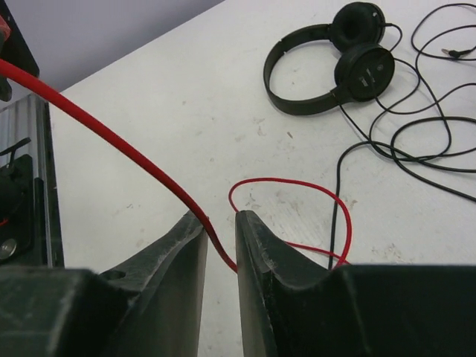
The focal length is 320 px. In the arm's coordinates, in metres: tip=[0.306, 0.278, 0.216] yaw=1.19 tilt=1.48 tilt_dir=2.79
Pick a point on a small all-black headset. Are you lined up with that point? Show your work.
Small all-black headset: at (355, 31)
Where the gripper would land if lowered straight down: (284, 313)
Offset right in the picture ≈ 0.138 m
Offset up in the picture ≈ 0.343 m
Picture right, in the arm's axes = (cos(yaw), sin(yaw)) = (cos(1.19), sin(1.19)) = (0.372, 0.928)
Picture up, in the arm's axes = (-sin(yaw), cos(yaw)) = (-0.928, 0.372)
Move = offset right · picture right + offset up · picture up = 0.138 · (0.372, 0.928) + 0.343 · (-0.928, 0.372) = (-0.267, 0.256) m
Target = tip + move = (0.306, 0.278) + (-0.267, 0.256) = (0.039, 0.534) m
Length of the move = √((-0.267)² + 0.256²) = 0.370 m
Lined up (within 0.02 m)? 0.370 ≥ 0.02, so no
